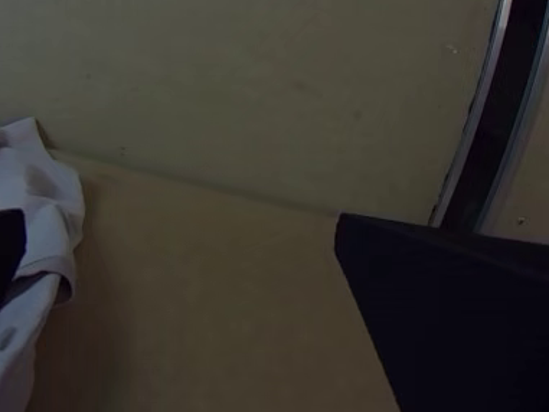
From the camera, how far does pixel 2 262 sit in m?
0.091

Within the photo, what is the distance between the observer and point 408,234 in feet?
0.292

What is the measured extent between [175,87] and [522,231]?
54.6cm

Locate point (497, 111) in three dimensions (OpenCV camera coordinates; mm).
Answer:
(303, -110, 610)

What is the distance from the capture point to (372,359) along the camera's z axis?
35.5 cm

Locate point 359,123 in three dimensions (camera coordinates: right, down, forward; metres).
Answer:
(0.104, -0.097, 0.589)

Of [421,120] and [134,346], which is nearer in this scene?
[134,346]

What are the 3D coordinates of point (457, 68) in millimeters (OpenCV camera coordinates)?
(238, -162, 586)

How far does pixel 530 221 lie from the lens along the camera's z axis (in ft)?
2.255

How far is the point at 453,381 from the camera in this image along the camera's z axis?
0.247ft

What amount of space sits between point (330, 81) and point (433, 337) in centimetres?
51.2

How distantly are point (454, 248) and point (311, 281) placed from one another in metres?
0.370

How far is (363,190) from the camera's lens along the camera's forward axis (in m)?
0.623

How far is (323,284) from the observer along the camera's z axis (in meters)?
0.443

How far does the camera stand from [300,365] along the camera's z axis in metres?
0.327

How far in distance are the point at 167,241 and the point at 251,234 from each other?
98 mm

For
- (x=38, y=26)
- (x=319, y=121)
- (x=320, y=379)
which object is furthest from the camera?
(x=319, y=121)

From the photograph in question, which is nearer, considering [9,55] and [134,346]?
[134,346]

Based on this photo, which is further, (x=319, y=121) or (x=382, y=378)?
(x=319, y=121)

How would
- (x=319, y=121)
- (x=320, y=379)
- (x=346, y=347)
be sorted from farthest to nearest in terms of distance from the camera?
(x=319, y=121)
(x=346, y=347)
(x=320, y=379)

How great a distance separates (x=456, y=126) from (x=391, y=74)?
0.120m

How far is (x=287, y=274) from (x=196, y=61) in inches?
10.13

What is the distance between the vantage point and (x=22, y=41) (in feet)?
1.592
